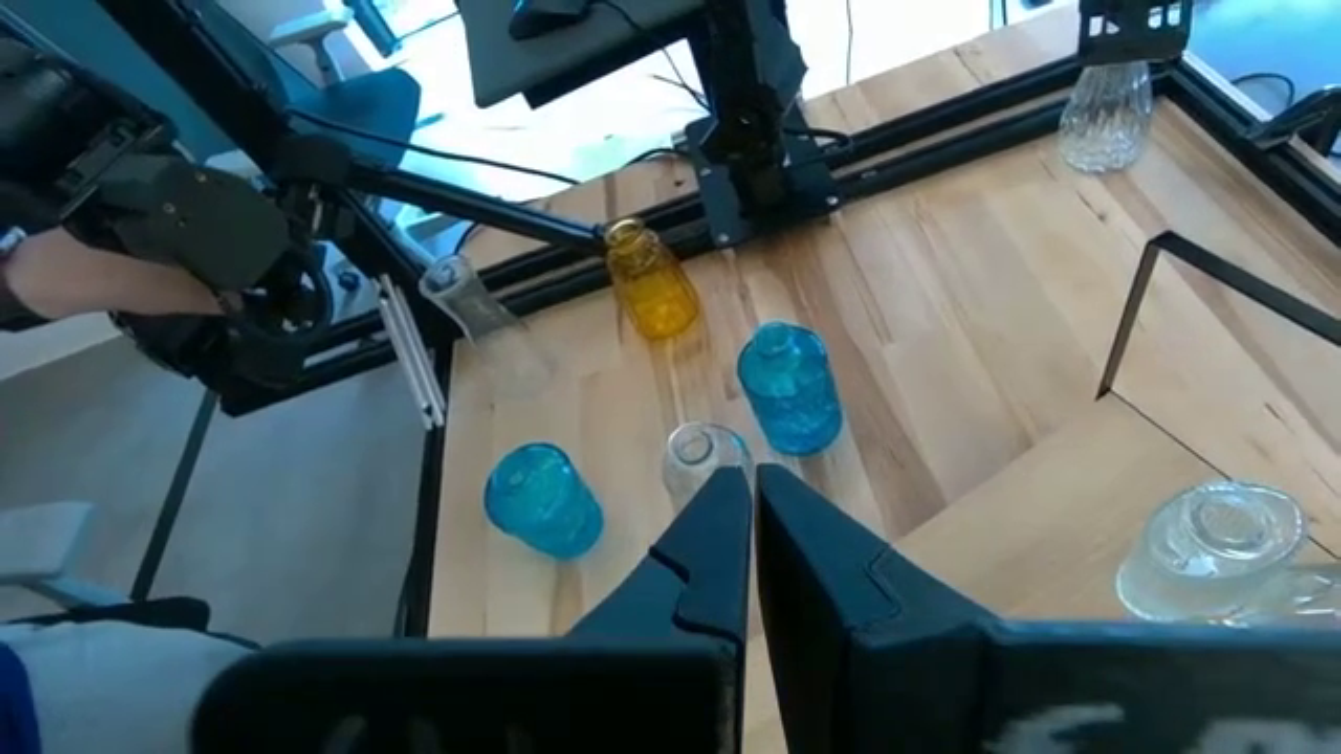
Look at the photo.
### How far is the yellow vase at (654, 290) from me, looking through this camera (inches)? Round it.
23 in

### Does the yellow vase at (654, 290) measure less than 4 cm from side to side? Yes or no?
no

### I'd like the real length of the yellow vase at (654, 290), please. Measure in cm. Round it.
11 cm

